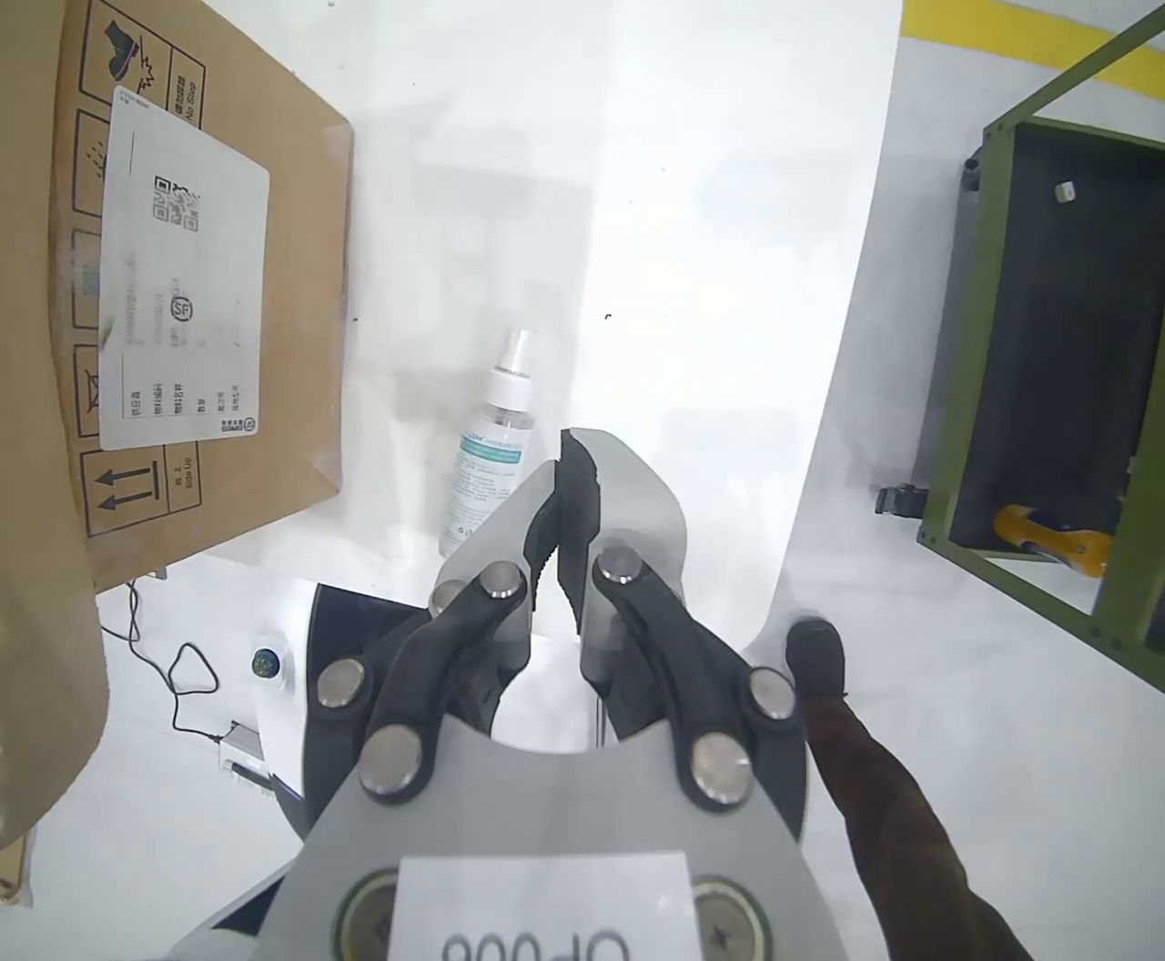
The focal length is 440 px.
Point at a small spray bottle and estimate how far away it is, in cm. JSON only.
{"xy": [499, 429], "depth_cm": 23.7}
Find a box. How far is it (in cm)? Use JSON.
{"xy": [91, 519], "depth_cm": 14.7}
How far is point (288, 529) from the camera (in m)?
0.31
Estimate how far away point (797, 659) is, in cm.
86.1
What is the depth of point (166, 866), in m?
1.30
